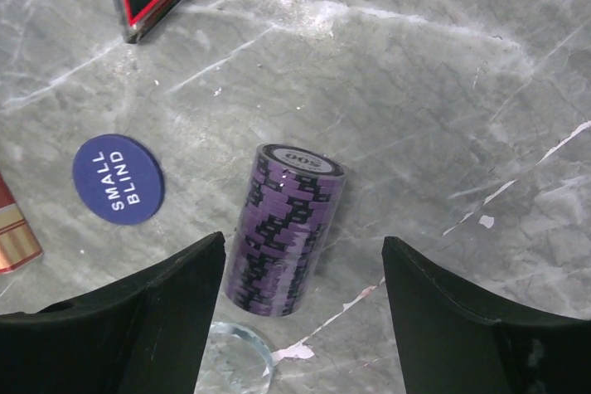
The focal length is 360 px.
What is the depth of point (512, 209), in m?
0.172
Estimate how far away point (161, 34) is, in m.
0.161
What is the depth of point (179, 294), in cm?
10.2
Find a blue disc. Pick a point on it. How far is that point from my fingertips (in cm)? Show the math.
Where the fingertips would meet: pixel (301, 242), depth ≈ 14.9 cm
Blue disc: pixel (117, 174), depth ≈ 18.1 cm
Forward = object depth - fingertip depth = 18.1 - 14.9 = 3.2 cm
Right of the fingertips ≈ -9.5 cm
Down from the fingertips ≈ -3.0 cm
Straight-line distance = √(forward² + right² + down²) = √(3.2² + (-9.5)² + (-3.0)²) = 10.5 cm
